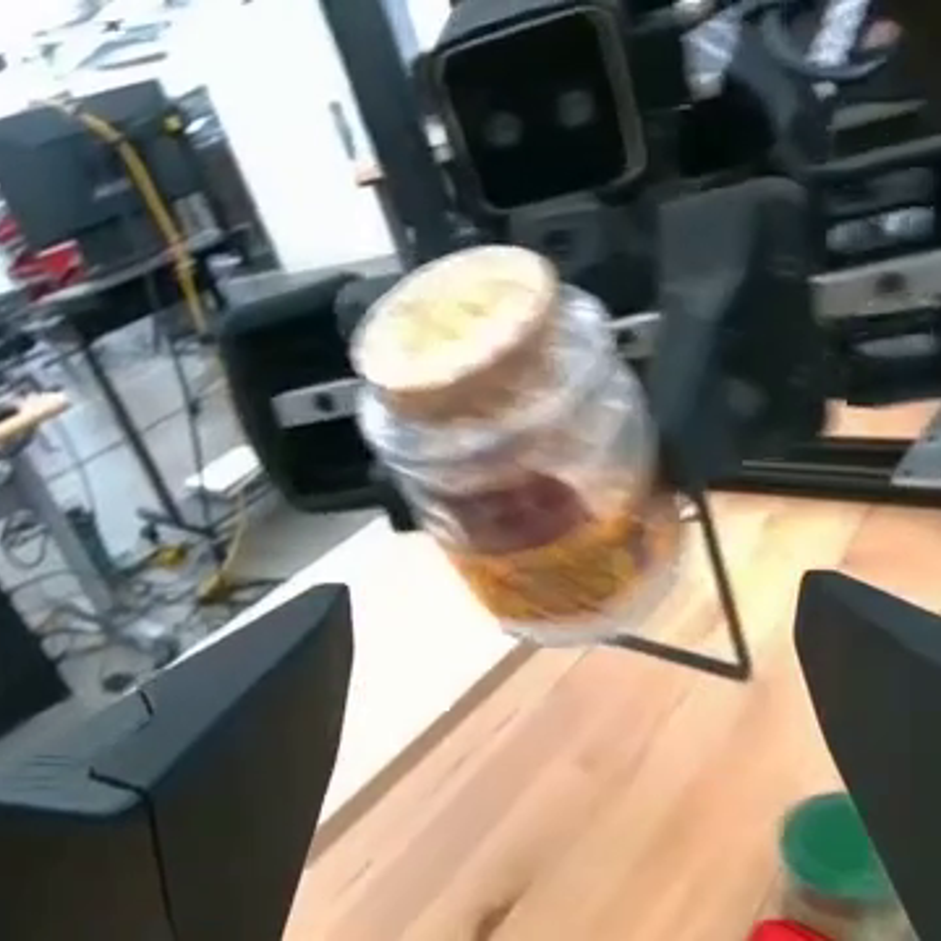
left-right and up-down from the gripper axis to the jar near [505, 422]: Left: 9 millimetres; up: 26 millimetres
end effector approach offset of the lid near [453, 330]: 11 millimetres
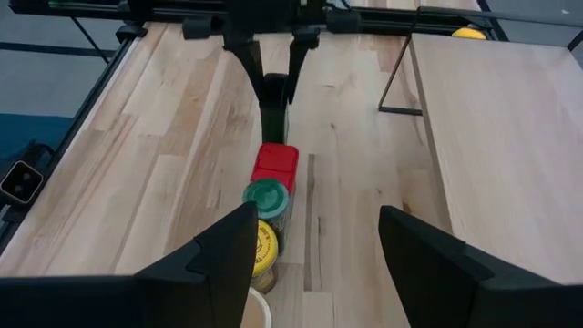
left-right and up-down from the gripper axis to the lid near [266, 255]: Left: 33 millimetres; down: 104 millimetres
end effector approach offset of the lid near [266, 255]: 113 millimetres
